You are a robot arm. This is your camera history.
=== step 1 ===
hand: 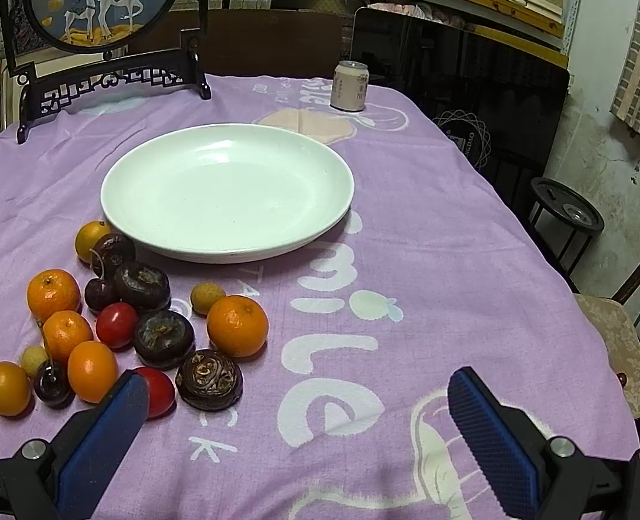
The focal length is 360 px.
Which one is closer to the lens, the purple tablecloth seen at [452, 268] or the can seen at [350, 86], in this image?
The purple tablecloth.
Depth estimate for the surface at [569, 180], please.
1.353m.
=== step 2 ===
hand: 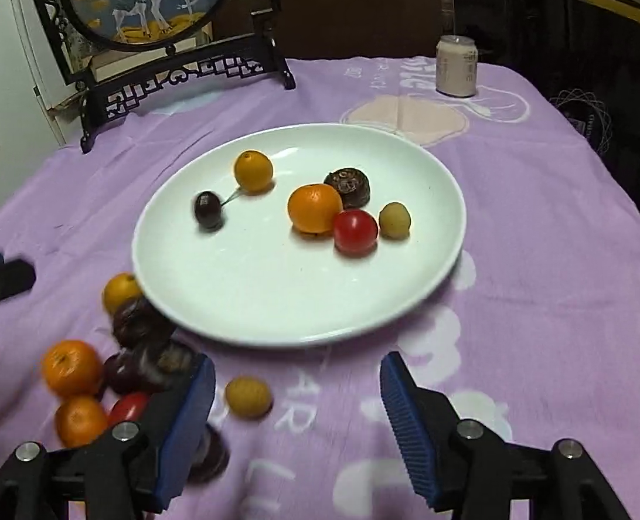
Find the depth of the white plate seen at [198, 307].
0.236m.
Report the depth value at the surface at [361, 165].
0.337m.
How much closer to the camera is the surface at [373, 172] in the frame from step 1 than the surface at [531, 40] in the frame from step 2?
1.654m.
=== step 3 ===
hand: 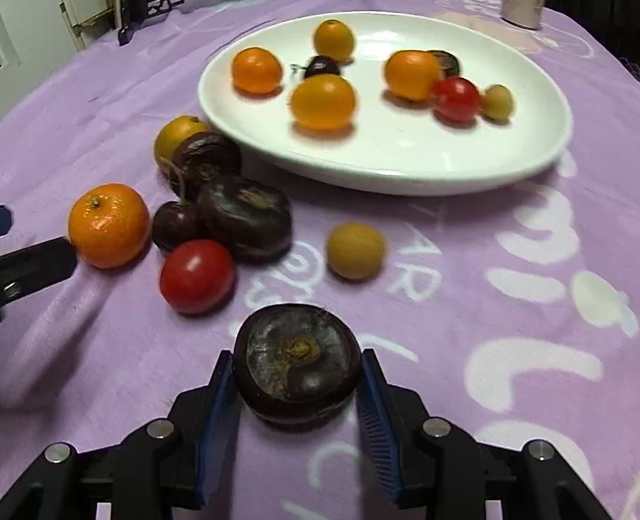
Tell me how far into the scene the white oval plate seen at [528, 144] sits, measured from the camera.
0.189m.
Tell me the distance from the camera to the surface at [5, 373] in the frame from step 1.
0.155m.
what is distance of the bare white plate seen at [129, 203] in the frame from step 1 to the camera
0.324m.
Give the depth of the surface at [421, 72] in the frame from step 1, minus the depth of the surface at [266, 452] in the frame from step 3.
1.073m.
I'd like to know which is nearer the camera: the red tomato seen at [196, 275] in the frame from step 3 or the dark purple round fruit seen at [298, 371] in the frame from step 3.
The dark purple round fruit.
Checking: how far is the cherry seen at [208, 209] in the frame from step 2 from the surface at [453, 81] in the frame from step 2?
0.417m.
